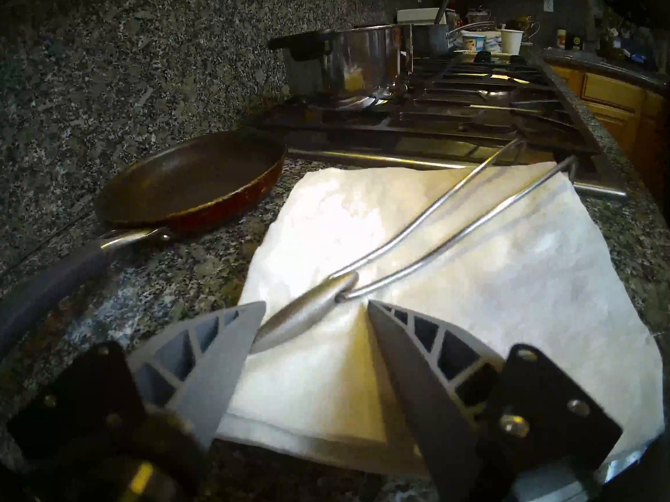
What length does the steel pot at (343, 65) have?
Roughly 15.8 cm

